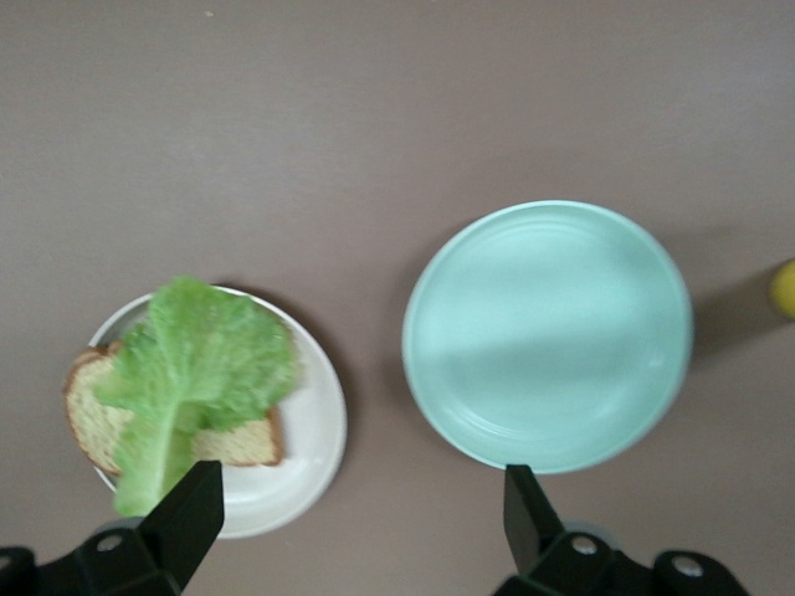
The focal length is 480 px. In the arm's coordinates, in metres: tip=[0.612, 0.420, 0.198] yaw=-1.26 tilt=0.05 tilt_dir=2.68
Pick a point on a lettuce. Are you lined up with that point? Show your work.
Lettuce: pixel (208, 360)
Going straight down, the gripper lands at: (393, 338)
Gap right in the image ≈ -0.124 m
Gap up in the image ≈ -0.004 m
Image right, in the arm's axes = (cos(yaw), sin(yaw)) = (cos(-1.26), sin(-1.26)) = (0.306, -0.952)
Image up, in the arm's axes = (-sin(yaw), cos(yaw)) = (0.952, 0.306)
Move = gap right * image right + gap up * image up = -0.124 * (0.306, -0.952) + (-0.004) * (0.952, 0.306) = (-0.042, 0.117) m
Goal = tip + move = (0.612, 0.420) + (-0.042, 0.117) = (0.570, 0.537) m
Distance to move = sqrt((-0.042)^2 + 0.117^2) = 0.124 m
Lined up (within 0.02 m)? 0.124 >= 0.02, so no
